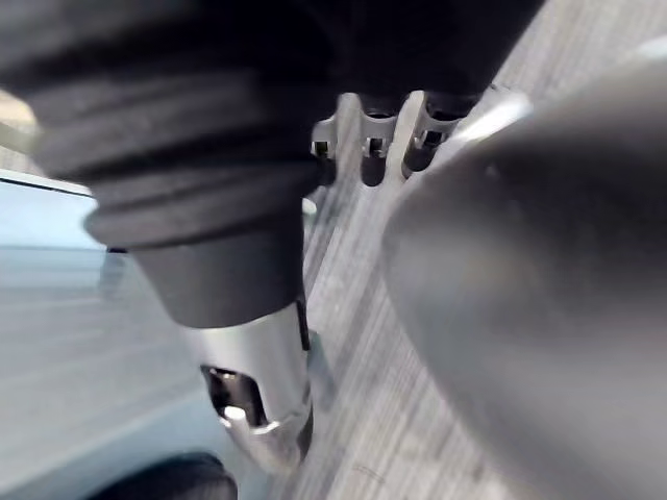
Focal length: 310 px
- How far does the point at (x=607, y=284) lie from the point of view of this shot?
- ~0.110 meters
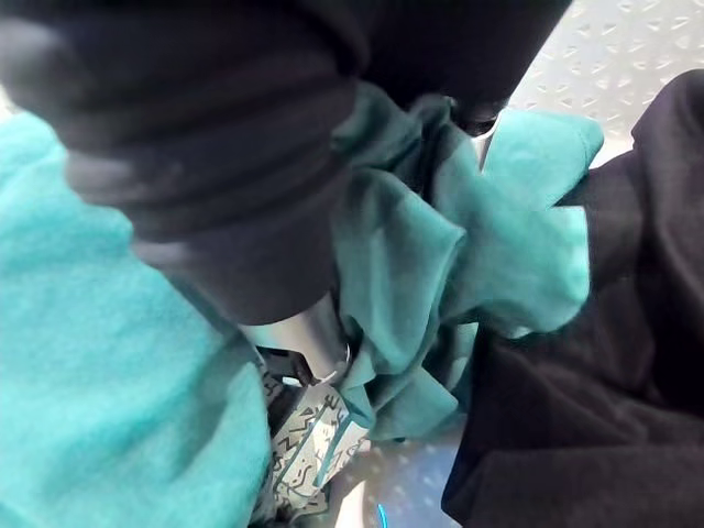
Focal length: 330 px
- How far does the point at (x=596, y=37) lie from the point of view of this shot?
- ~0.154 meters
